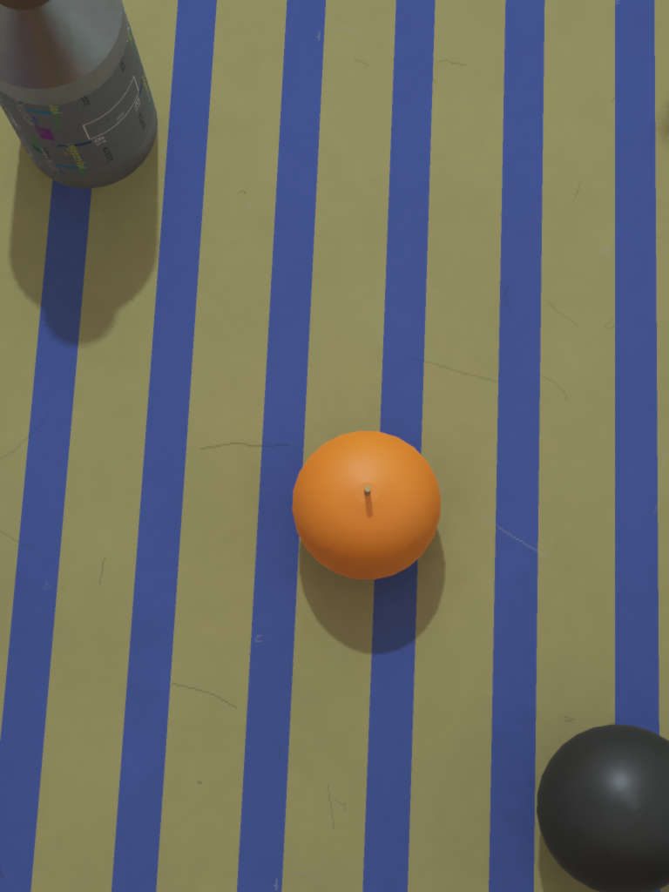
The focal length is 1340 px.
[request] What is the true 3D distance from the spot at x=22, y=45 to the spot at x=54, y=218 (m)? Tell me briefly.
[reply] Around 0.115 meters, point to point.
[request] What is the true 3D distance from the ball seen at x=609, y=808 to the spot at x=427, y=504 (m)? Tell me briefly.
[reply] Around 0.134 meters, point to point.
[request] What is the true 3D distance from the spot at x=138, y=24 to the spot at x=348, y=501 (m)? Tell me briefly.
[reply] Around 0.263 meters, point to point.
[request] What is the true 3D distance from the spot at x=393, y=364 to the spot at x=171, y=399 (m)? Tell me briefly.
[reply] Around 0.100 meters, point to point.
